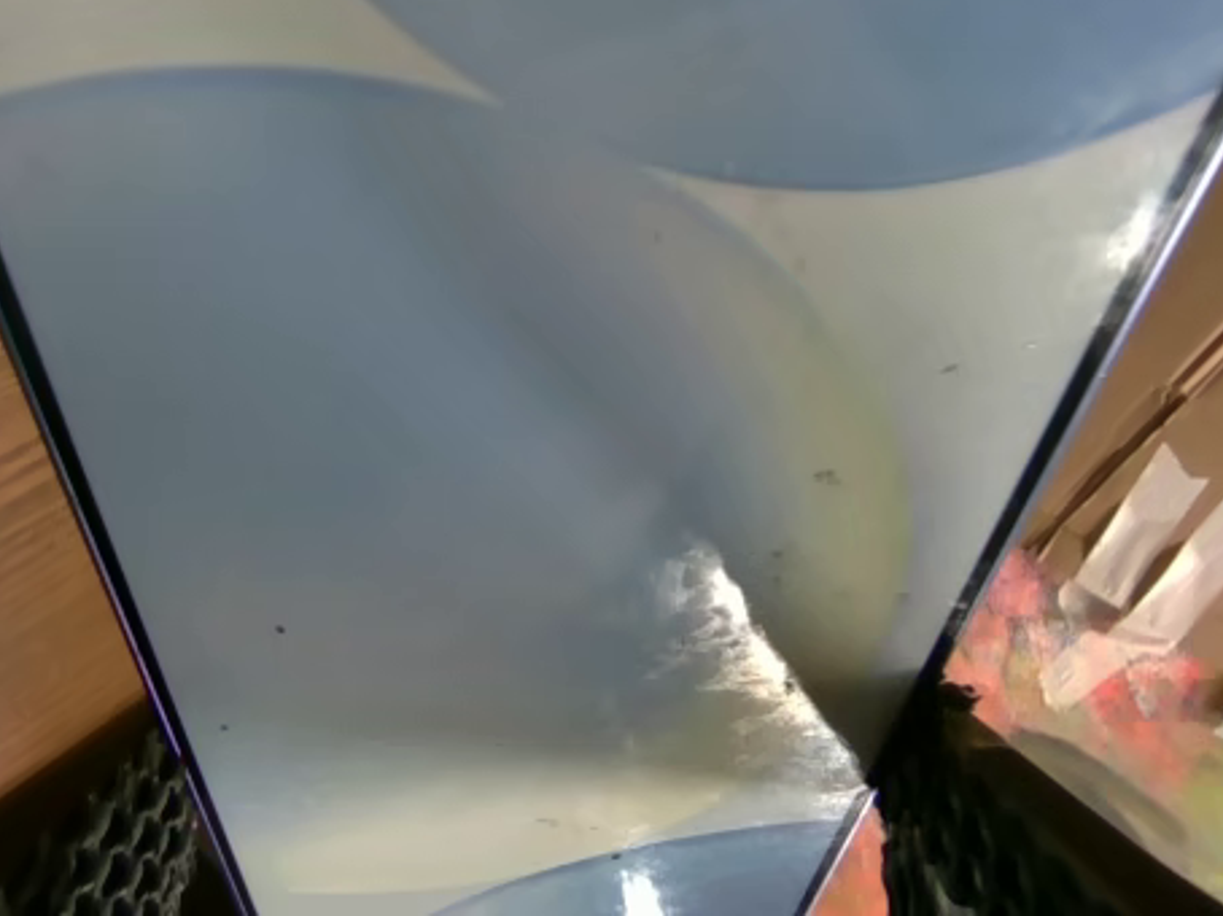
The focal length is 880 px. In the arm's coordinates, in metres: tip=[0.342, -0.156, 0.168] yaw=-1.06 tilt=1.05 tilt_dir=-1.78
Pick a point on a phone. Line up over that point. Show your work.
Phone: pixel (567, 273)
Going straight down, the gripper lands at: (497, 742)
Gap right in the image ≈ 0.021 m
Gap up in the image ≈ 0.051 m
Image right, in the arm's axes = (cos(yaw), sin(yaw)) = (cos(-1.06), sin(-1.06)) = (0.489, -0.872)
Image up, in the arm's axes = (-sin(yaw), cos(yaw)) = (0.872, 0.489)
Move = gap right × image right + gap up × image up = 0.021 × (0.489, -0.872) + 0.051 × (0.872, 0.489) = (0.055, 0.007) m
Target = tip + move = (0.342, -0.156) + (0.055, 0.007) = (0.397, -0.149) m
Length of the move = √(0.055² + 0.007²) = 0.055 m
Lined up to begin with (within 0.02 m)? 0.055 ≥ 0.02, so no
